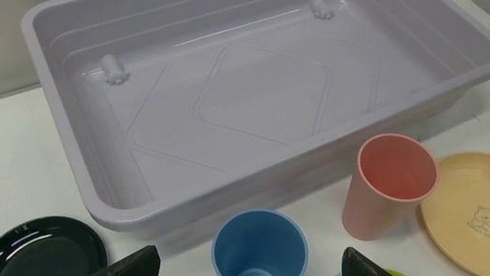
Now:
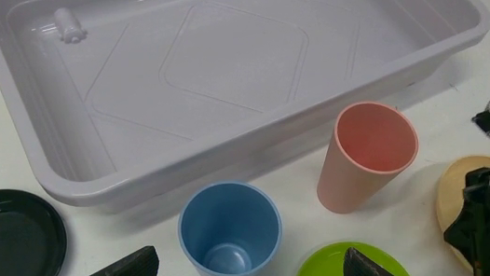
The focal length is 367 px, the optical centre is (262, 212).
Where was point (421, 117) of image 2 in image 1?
[443, 147]
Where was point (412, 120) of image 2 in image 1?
[432, 151]
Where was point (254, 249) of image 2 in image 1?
[282, 273]
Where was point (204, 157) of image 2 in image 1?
[235, 186]
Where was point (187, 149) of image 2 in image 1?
[220, 179]
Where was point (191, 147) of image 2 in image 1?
[224, 178]
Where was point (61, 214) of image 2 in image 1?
[103, 240]
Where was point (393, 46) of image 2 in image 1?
[414, 79]
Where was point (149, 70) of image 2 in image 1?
[184, 107]
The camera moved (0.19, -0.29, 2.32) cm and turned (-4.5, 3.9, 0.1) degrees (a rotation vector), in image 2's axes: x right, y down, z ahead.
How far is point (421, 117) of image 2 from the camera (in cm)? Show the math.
Same point in image 1: (443, 147)
Lens distortion: small
With the camera's turn undone = (443, 147) rotated by (4.5, -3.9, -0.1) degrees = (416, 119)
Shift in x = 416 - 421 = -5 px, too small to triangulate
Depth by eye: about 55.0 cm
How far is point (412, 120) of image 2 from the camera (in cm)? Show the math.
Same point in image 1: (432, 151)
Lens distortion: small
With the camera's turn undone = (432, 151) rotated by (4.5, -3.9, -0.1) degrees = (405, 123)
Shift in x = 405 - 412 = -7 px, too small to triangulate
Depth by eye: about 54.5 cm
